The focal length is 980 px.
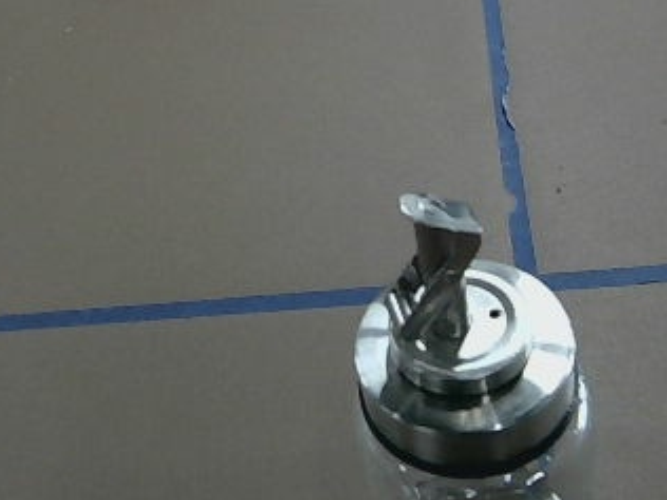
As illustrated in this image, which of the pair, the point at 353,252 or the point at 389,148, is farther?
the point at 389,148

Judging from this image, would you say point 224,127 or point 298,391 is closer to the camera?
point 298,391

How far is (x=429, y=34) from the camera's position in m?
0.579

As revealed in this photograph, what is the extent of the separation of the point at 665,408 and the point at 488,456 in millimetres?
201

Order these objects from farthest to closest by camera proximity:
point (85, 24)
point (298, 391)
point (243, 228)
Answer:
point (85, 24) → point (243, 228) → point (298, 391)

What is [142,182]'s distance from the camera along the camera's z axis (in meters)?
0.528

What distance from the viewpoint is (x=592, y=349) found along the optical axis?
0.415m

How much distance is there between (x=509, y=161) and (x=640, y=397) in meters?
0.150

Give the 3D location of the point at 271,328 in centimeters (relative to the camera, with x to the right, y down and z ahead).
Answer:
(-2.8, 3.6, 44.8)

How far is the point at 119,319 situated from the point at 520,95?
24.3 cm

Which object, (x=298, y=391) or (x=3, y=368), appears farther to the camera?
(x=3, y=368)

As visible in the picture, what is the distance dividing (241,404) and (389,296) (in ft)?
0.714

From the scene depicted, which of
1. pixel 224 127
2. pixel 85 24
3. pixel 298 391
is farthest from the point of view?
pixel 85 24

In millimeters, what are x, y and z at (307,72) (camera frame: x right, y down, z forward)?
(-16, -105, 571)

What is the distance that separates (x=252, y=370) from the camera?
0.433m

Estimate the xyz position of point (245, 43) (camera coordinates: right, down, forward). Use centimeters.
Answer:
(-5.4, -12.8, 60.0)

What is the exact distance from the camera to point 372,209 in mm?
488

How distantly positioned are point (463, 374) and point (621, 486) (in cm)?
19.1

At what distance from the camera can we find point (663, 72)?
0.526 metres

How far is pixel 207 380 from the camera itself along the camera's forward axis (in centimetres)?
43.3

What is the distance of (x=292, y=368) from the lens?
0.431m

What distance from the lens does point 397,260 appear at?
0.463m

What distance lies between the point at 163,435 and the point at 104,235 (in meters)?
0.131
